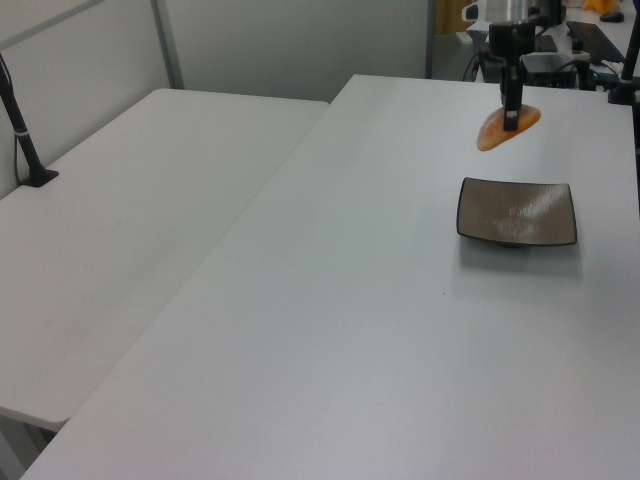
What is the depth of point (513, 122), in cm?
106.9
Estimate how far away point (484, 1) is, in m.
1.015
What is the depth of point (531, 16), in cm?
98.9
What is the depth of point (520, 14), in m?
0.983
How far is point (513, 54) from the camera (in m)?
1.014
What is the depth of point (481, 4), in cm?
102.4
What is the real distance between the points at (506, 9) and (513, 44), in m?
0.057
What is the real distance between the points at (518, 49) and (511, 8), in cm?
6.7
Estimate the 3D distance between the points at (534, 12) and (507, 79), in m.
0.111
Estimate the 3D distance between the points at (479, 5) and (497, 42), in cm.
7.2
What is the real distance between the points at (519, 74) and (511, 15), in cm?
9.8
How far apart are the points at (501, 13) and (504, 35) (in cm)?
3.6
